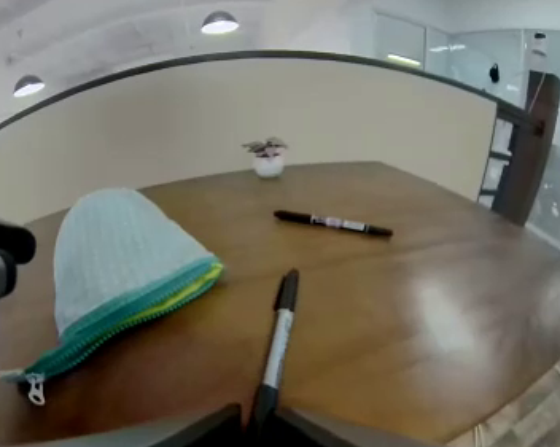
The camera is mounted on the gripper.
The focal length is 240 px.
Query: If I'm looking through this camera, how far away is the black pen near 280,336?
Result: 13.5 centimetres.
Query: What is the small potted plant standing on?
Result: The wooden table
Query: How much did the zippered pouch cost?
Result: Can't tell from the photo
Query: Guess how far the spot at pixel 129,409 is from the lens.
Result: 9.0 centimetres.
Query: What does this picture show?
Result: A brown wooden table holds a pale zippered pouch with teal edging, two markers and a small potted plant, with a light-coloured partition behind it.
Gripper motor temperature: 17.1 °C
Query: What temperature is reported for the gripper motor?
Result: The gripper motor temperature is 17.1 °C.
